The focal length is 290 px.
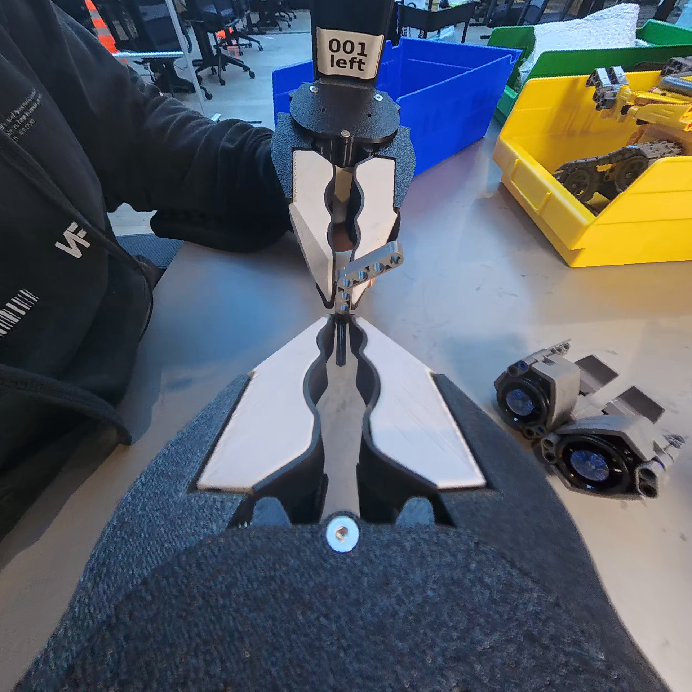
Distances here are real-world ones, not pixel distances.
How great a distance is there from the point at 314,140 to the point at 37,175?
6.76 inches

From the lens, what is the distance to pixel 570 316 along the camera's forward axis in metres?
0.250

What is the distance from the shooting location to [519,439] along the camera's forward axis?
0.622ft

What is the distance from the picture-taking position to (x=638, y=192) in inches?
8.50

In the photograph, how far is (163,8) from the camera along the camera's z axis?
7.374 ft

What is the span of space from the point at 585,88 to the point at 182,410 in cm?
52.3

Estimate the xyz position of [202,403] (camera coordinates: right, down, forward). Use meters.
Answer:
(-0.105, 0.042, 0.212)

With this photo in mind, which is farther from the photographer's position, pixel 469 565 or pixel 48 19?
pixel 48 19

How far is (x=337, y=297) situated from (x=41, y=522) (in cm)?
21.7

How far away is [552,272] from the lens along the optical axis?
28.4 cm

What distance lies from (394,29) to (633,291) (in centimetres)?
279.9

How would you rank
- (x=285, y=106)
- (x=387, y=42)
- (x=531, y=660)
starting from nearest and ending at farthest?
(x=531, y=660)
(x=285, y=106)
(x=387, y=42)

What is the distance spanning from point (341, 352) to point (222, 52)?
209.20 inches

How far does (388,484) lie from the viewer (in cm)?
7.1

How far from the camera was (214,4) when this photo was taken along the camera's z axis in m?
2.904

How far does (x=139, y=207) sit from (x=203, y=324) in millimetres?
188

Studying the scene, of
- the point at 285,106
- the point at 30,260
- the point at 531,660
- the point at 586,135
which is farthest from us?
the point at 285,106

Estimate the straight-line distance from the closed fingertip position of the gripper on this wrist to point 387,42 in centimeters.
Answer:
58.7

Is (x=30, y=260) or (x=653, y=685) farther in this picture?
(x=30, y=260)

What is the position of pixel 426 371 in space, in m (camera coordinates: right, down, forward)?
(0.027, 0.008, 0.097)

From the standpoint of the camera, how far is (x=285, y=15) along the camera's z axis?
4870mm

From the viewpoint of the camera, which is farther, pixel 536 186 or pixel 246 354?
pixel 536 186

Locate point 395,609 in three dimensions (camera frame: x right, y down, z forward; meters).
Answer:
(0.007, 0.039, 0.043)

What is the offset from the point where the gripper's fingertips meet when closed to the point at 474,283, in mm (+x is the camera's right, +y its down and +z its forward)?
(123, -45, 126)

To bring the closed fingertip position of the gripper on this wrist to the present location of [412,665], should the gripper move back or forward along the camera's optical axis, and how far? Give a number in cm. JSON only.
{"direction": "back", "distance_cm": 11.4}

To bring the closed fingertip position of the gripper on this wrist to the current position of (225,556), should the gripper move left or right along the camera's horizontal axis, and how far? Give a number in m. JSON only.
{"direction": "left", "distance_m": 0.020}

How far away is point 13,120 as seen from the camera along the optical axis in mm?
173
